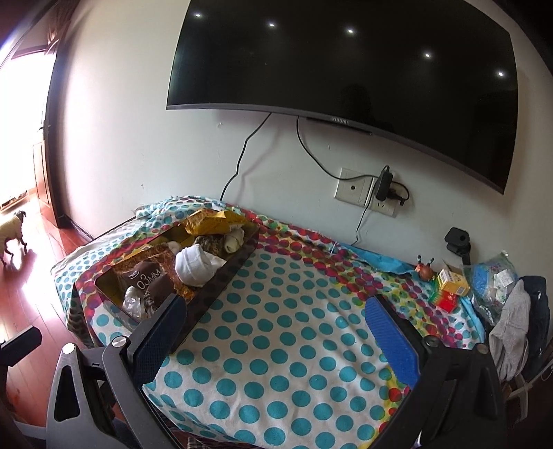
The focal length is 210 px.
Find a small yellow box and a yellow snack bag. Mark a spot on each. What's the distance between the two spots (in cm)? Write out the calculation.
Small yellow box: pixel (452, 283), depth ≈ 36.8 cm
Yellow snack bag: pixel (204, 222), depth ≈ 35.9 cm
Difference in the image plane ≈ 56.2 cm
Depth difference = 36.8 - 35.9 = 0.9 cm
Straight-line distance = sqrt(difference in the image plane^2 + depth difference^2) = sqrt(56.2^2 + 0.9^2) = 56.2 cm
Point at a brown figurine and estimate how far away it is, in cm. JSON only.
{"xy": [425, 271], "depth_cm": 45.6}
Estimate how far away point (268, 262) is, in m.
0.448
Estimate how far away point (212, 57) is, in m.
0.372
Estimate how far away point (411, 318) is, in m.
0.341
